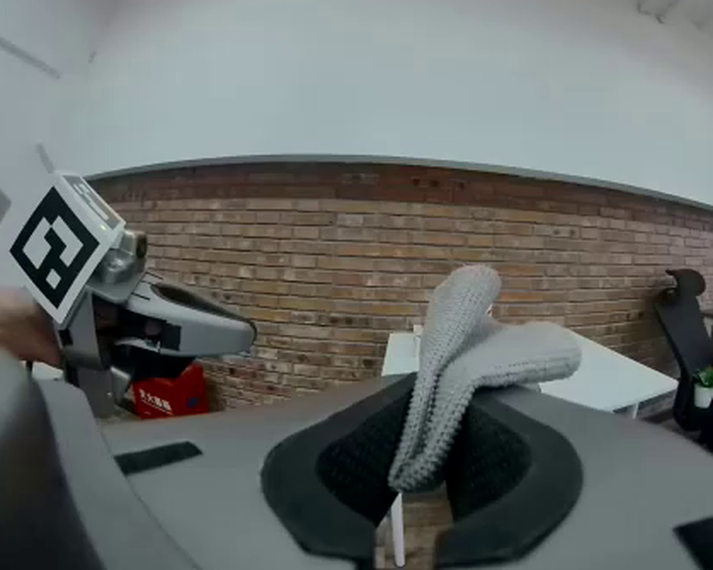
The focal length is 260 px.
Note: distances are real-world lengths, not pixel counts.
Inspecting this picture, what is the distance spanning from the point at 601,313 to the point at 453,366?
4.445 feet

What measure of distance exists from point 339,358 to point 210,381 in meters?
0.725

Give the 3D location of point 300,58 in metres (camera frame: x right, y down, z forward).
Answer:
(-0.291, -0.905, 0.849)

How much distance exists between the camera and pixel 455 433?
0.262 ft

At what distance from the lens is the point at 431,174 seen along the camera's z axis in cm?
96.0

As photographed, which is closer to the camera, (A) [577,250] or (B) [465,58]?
(B) [465,58]

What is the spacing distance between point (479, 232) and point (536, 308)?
0.434 metres

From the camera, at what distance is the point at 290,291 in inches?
44.80

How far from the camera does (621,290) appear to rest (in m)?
0.831

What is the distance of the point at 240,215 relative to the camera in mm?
1149

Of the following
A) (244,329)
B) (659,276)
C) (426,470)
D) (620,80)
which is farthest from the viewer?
(659,276)

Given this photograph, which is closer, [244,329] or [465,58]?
[244,329]

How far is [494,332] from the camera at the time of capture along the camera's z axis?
0.098 metres

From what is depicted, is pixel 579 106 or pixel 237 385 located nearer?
pixel 579 106

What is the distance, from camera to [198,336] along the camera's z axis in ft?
0.607

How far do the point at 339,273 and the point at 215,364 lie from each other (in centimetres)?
80.0

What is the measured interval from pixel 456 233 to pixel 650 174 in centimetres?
101.1

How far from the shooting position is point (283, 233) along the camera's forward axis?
43.92 inches

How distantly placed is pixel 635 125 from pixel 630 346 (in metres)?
1.146

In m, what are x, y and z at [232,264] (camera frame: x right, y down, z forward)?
(-0.570, -0.082, 1.183)

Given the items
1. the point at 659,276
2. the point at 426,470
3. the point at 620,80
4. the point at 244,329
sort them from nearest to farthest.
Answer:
the point at 426,470
the point at 244,329
the point at 620,80
the point at 659,276

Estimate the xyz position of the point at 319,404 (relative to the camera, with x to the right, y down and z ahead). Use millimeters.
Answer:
(-13, 39, 84)

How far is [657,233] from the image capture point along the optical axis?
73.8cm
